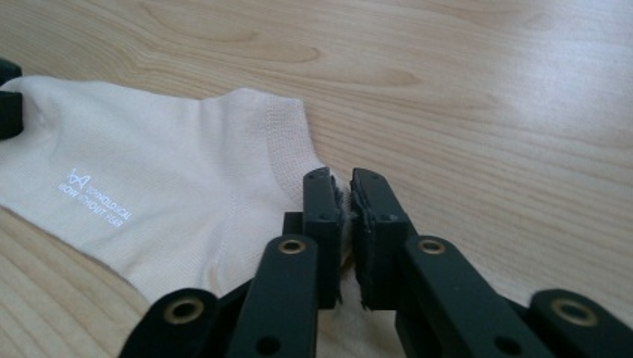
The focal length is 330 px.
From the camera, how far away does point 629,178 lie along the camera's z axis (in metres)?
0.108

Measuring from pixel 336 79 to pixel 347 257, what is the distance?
93 mm

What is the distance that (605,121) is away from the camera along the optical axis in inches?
4.74

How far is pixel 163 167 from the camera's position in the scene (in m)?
0.119

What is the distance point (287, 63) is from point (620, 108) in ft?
0.457

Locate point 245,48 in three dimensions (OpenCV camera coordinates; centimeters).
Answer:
(-3.8, -7.0, 17.4)

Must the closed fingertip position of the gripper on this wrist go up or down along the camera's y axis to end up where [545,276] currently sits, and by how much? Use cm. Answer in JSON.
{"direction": "down", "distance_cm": 2.3}

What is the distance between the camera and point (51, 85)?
0.499 feet

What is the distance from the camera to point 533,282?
0.313ft

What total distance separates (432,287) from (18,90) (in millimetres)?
197

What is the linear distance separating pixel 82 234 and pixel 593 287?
173mm

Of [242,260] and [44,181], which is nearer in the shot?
[242,260]

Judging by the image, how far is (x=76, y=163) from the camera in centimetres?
13.4

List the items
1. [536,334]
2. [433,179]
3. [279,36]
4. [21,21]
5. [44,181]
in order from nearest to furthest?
[536,334] < [433,179] < [44,181] < [279,36] < [21,21]

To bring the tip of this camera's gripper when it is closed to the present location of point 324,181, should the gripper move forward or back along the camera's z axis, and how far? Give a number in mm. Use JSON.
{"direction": "back", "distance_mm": 22}

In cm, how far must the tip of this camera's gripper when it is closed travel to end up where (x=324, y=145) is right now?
2.9

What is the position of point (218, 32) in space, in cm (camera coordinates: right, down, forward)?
(-5.6, -8.4, 18.5)

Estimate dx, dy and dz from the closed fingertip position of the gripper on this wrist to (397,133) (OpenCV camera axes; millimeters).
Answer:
(24, -25, 18)

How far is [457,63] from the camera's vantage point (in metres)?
0.147

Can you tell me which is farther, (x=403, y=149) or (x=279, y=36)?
(x=279, y=36)

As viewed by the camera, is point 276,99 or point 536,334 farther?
point 276,99

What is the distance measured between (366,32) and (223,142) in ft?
0.326

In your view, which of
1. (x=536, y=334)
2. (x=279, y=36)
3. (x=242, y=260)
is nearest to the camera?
(x=536, y=334)

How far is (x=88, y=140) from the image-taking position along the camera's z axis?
5.29 inches

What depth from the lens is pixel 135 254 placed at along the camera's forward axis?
116 mm

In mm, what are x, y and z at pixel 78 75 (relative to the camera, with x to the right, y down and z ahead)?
(-134, -58, 182)

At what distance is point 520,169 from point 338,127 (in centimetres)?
6.9
